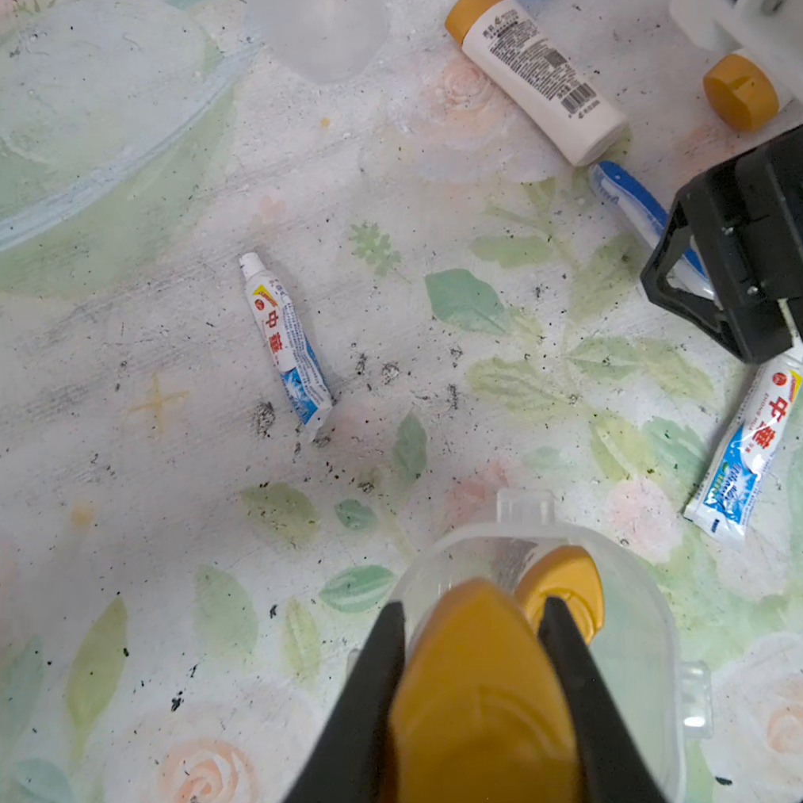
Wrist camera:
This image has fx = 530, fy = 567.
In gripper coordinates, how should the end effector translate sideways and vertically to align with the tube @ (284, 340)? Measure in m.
It's 0.099 m left and 0.039 m down in the gripper's frame.
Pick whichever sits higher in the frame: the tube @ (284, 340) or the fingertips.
In the frame, the tube @ (284, 340) appears higher than the fingertips.
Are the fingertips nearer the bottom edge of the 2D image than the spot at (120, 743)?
No.
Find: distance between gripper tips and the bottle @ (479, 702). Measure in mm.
29 mm.
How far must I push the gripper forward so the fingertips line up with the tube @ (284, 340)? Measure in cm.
Approximately 18.1 cm.
